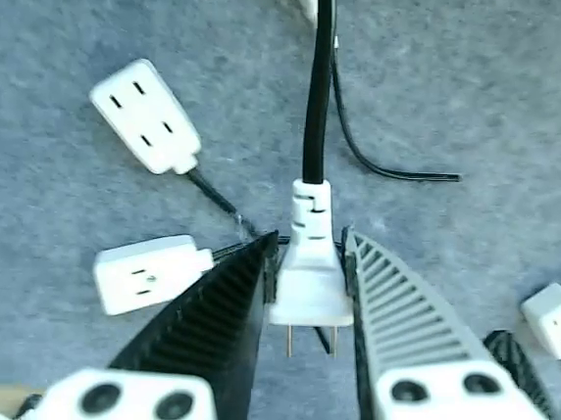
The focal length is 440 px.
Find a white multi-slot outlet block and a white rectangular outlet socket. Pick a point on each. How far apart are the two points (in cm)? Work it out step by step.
White multi-slot outlet block: pixel (147, 115), depth ≈ 20.6 cm
White rectangular outlet socket: pixel (147, 272), depth ≈ 23.0 cm
Difference across the image ≈ 7.8 cm
Depth difference = 23.0 - 20.6 = 2.4 cm
Total distance = sqrt(difference across the image^2 + depth difference^2) = sqrt(7.8^2 + 2.4^2) = 8.2 cm
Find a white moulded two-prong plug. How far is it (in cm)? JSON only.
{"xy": [311, 283], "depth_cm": 12.3}
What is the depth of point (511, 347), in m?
0.222
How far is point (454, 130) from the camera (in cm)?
26.0
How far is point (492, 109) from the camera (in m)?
0.260
